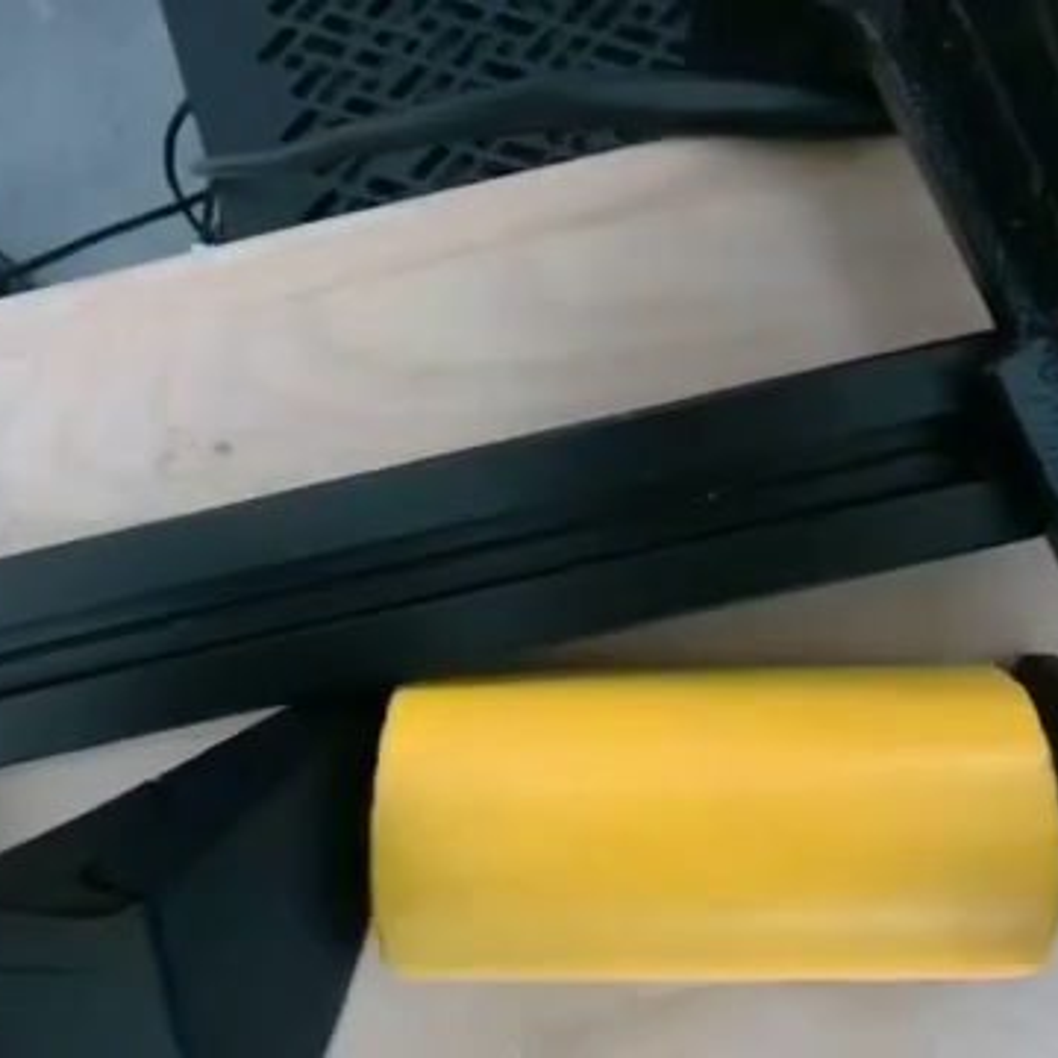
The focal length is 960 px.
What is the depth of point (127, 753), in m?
0.11
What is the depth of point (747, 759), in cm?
8.3
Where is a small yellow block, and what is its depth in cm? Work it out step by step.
Location: (689, 824)
Endpoints: (714, 674), (718, 980)
Size in the image = sqrt((718 - 714)^2 + (980 - 674)^2) = 306 px
True size ≈ 2.7 cm
Distance = focal length * true size / size in the image = 960 * 2.7 / 306 = 8.5 cm
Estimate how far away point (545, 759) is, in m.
0.08
